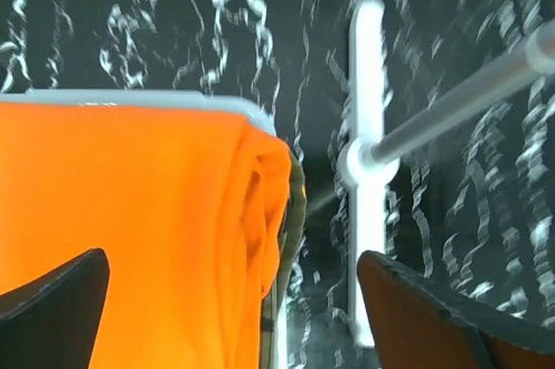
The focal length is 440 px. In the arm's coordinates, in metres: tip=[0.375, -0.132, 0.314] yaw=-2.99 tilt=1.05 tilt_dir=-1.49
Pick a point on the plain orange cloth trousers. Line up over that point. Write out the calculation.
Plain orange cloth trousers: pixel (6, 190)
Going straight down, the gripper lands at: (214, 275)
Gap right in the image ≈ -0.146 m
Gap up in the image ≈ 0.057 m
Image right, in the arm's axes = (cos(yaw), sin(yaw)) = (cos(-2.99), sin(-2.99)) = (-0.989, -0.151)
Image up, in the arm's axes = (-sin(yaw), cos(yaw)) = (0.151, -0.989)
Move = gap right · image right + gap up · image up = -0.146 · (-0.989, -0.151) + 0.057 · (0.151, -0.989) = (0.153, -0.034) m
Target = tip + move = (0.375, -0.132) + (0.153, -0.034) = (0.528, -0.166) m
Distance to move = √(0.153² + (-0.034)²) = 0.157 m
Lined up before moving (within 0.02 m)? 0.157 ≥ 0.02, so no
